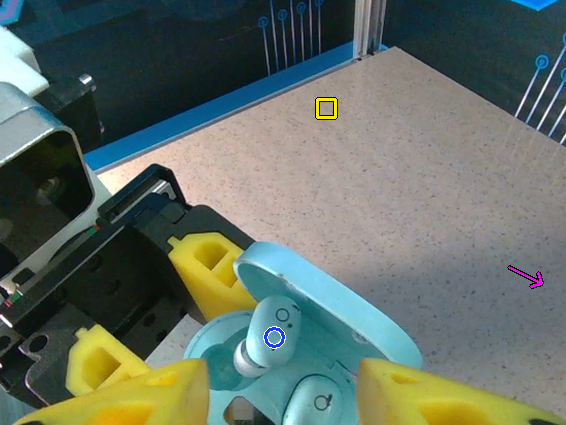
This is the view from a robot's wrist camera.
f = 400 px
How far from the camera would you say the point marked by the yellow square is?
Close to 64.8 centimetres.

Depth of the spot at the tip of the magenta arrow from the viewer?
Roughly 42.6 centimetres from the viewpoint.

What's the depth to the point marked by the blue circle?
Roughly 11.6 centimetres from the viewpoint.

